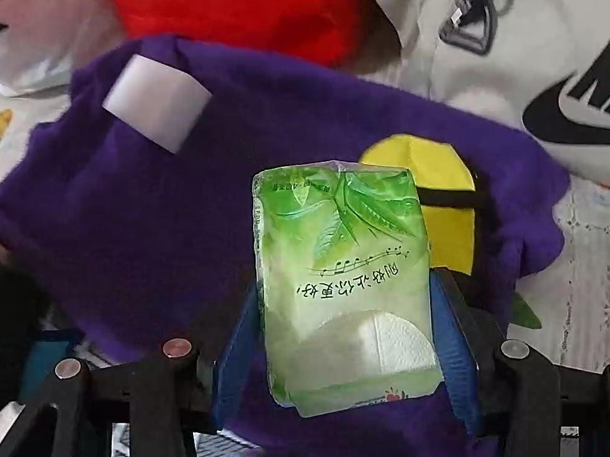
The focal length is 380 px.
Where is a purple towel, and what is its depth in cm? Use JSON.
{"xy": [136, 235], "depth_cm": 21.4}
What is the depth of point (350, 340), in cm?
9.5
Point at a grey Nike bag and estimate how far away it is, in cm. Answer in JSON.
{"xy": [543, 12], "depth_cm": 17.9}
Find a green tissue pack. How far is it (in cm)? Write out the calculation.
Pixel: (339, 232)
Edges: (260, 295), (428, 277)
Size in the image = sqrt((428 - 260)^2 + (295 - 277)^2) = 169 px
Actual size: about 5.0 cm
Distance = focal length * actual size / size in the image = 380 * 5.0 / 169 = 11.2 cm
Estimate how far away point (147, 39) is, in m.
0.286
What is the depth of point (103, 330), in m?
0.169
